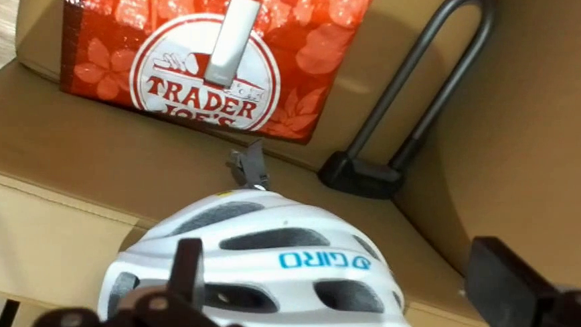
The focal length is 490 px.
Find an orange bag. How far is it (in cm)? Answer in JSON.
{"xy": [208, 45], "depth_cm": 50.8}
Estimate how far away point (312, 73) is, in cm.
54.3
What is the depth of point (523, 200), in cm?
52.1
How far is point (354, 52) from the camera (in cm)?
56.7
